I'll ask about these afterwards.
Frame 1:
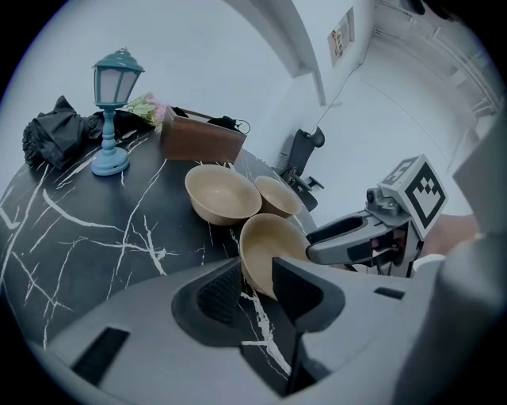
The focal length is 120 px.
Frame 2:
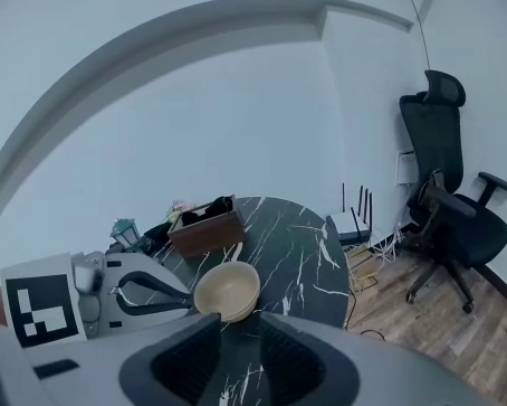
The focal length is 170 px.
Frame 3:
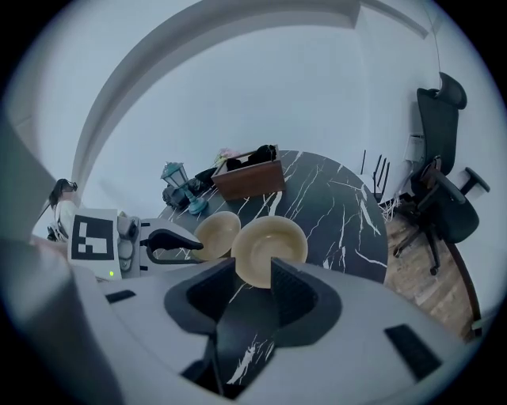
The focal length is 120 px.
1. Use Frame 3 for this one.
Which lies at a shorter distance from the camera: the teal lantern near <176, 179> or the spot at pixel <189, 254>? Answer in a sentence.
Out of the teal lantern near <176, 179> and the spot at pixel <189, 254>, closest to the camera is the spot at pixel <189, 254>.
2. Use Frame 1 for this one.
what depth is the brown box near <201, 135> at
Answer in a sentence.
The camera is separated from the brown box near <201, 135> by 231 millimeters.
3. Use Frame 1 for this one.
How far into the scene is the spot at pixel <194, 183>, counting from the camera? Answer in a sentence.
The z-distance from the camera to the spot at pixel <194, 183> is 164 millimeters.
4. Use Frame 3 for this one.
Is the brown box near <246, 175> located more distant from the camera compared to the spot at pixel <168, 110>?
No
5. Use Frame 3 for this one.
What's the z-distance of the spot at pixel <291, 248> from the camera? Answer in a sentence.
The distance from the camera to the spot at pixel <291, 248> comes out to 190 millimeters.
